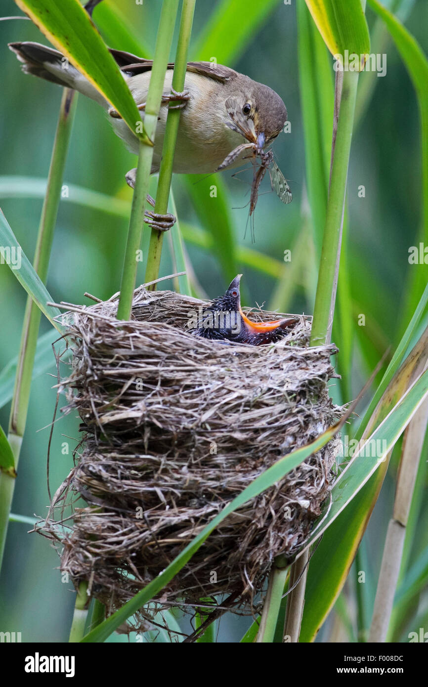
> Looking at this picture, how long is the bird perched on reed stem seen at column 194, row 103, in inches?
5.3 in
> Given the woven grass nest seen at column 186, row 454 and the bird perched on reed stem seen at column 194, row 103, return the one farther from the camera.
the bird perched on reed stem
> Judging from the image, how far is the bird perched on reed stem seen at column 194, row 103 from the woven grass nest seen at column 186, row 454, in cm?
18.2 cm
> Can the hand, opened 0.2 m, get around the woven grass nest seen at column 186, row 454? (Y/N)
Y
